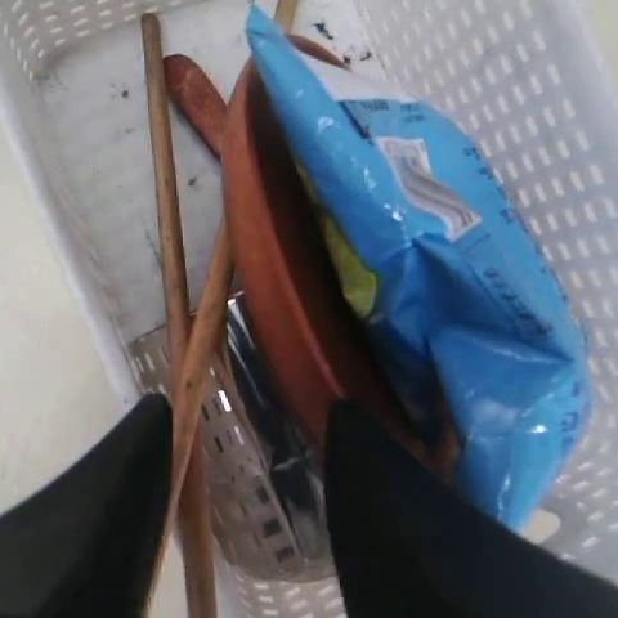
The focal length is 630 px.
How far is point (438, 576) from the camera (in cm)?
6.3
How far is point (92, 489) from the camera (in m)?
0.08
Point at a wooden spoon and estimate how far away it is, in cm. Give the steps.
Location: (196, 89)
Opposite edges: (181, 116), (216, 89)
Apparent size = sqrt((216 - 181)^2 + (116 - 89)^2) = 44 px
Physical size ≈ 1.6 cm
Depth = focal length * physical size / apparent size = 630 * 1.6 / 44 = 22.9 cm
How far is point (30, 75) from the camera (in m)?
0.22
